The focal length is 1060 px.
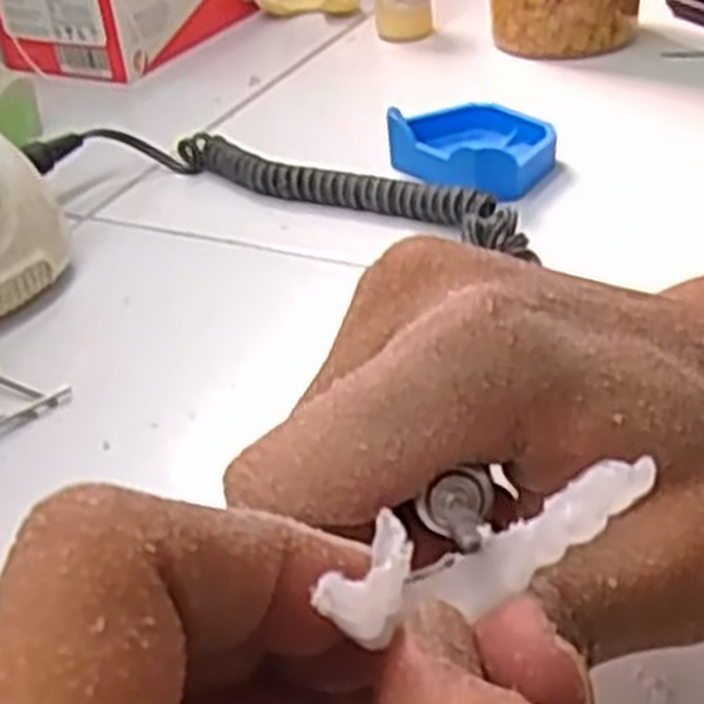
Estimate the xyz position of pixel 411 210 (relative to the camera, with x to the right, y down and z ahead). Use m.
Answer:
(0.026, -0.062, 0.467)

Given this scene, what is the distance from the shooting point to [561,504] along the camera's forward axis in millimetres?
161

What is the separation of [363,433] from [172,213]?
0.338 metres

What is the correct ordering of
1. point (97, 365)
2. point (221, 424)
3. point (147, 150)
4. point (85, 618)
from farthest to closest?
point (147, 150) > point (97, 365) > point (221, 424) > point (85, 618)

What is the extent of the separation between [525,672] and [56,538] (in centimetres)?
6.9

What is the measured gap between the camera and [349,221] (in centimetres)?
47.6

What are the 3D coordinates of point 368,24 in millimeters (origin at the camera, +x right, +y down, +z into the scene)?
(11, -215, 698)

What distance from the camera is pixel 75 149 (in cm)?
51.9

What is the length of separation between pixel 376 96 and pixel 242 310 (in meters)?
0.284

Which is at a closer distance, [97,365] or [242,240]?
[97,365]

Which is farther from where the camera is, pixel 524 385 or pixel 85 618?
pixel 524 385

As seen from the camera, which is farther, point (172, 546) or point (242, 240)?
point (242, 240)

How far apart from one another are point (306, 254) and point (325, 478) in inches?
11.08

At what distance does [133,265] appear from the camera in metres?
0.465

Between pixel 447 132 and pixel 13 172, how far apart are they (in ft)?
0.683

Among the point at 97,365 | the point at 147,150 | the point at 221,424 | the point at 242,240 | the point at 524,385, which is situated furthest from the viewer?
the point at 147,150

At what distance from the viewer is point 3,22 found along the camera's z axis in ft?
2.201

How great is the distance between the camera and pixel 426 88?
65.3 centimetres

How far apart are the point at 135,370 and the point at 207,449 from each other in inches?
2.36

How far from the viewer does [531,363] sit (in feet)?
0.619

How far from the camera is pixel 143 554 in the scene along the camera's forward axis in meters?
0.120

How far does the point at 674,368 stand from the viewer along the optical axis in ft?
0.678

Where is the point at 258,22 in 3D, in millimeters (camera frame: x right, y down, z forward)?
(-63, -223, 722)
